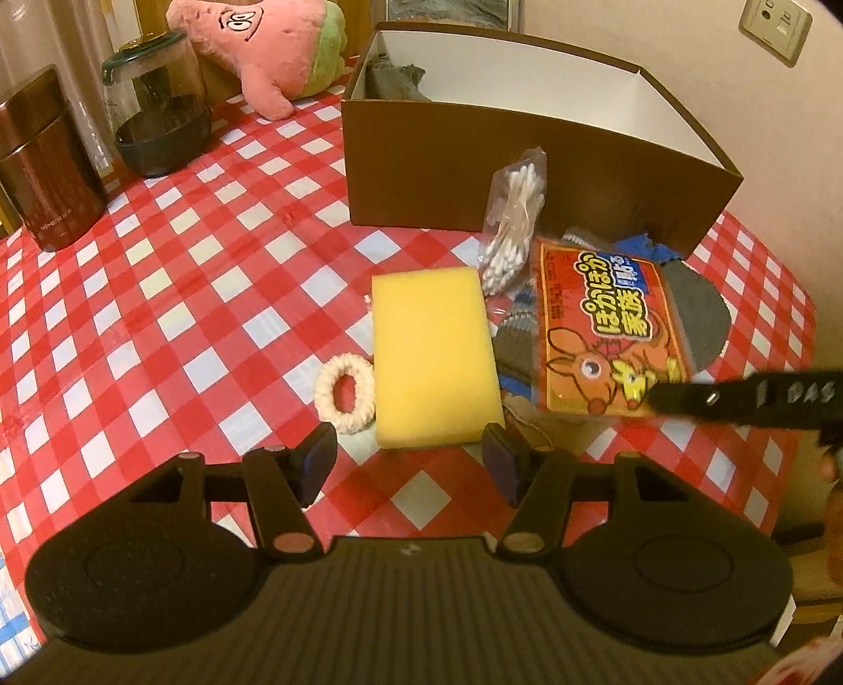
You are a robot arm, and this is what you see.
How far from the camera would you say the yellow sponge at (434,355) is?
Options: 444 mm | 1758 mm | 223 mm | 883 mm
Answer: 223 mm
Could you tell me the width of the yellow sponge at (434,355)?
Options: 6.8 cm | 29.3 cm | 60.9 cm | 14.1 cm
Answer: 6.8 cm
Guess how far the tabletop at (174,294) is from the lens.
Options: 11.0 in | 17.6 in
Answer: 11.0 in
